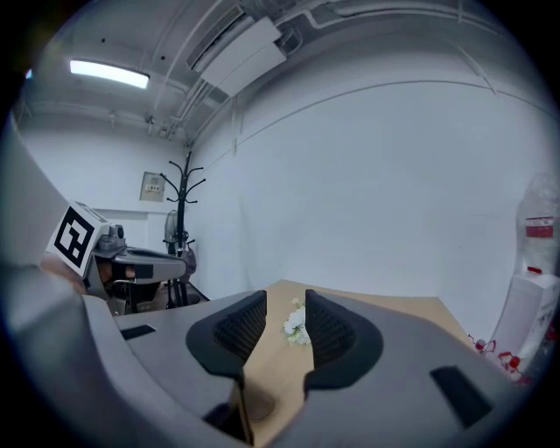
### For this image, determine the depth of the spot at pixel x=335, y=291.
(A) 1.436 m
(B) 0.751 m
B

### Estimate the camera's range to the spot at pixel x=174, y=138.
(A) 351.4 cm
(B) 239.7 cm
B

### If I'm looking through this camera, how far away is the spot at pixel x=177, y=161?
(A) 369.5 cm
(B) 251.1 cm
B

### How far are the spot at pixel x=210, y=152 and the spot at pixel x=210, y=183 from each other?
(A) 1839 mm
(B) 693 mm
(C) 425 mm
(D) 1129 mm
B

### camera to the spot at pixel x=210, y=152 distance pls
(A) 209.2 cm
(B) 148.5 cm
A

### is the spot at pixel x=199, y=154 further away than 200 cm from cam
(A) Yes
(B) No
A

